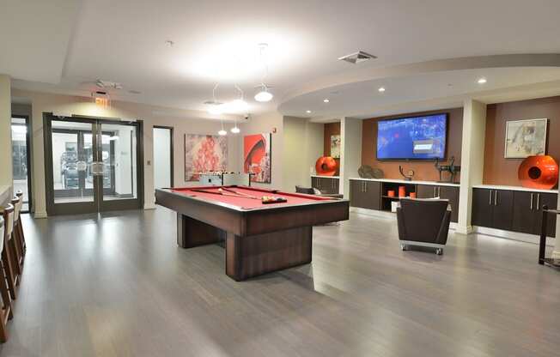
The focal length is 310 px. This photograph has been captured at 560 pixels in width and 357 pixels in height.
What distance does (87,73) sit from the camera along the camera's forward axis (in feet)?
17.8

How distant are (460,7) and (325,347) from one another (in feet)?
10.5

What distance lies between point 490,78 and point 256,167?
6.46 metres

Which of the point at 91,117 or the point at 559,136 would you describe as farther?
the point at 91,117

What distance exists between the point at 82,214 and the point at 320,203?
21.6 ft

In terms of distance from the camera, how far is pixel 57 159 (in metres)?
7.34

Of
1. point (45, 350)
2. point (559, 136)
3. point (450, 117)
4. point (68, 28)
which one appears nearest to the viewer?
point (45, 350)

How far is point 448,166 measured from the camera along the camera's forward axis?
261 inches

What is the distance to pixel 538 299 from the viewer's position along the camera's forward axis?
3.16m

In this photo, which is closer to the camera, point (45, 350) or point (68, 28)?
point (45, 350)

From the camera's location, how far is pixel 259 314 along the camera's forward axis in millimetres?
2777

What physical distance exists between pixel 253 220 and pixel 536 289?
315 centimetres

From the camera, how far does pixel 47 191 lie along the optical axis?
23.5ft

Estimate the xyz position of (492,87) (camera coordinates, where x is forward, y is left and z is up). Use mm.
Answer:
(5344, -3610, 1554)

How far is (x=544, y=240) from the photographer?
4.24 meters

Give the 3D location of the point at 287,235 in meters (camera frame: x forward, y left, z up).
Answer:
(3.97, -0.09, -0.72)

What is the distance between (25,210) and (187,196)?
6.35 metres

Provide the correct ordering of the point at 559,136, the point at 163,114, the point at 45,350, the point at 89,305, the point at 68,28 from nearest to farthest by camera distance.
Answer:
the point at 45,350, the point at 89,305, the point at 68,28, the point at 559,136, the point at 163,114

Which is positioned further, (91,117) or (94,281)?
(91,117)

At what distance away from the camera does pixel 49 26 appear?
3.33 meters

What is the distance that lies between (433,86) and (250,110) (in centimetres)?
506

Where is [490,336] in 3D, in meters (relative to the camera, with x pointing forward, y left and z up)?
(2.46, -1.64, -1.24)

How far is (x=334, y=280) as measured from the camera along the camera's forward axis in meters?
3.59
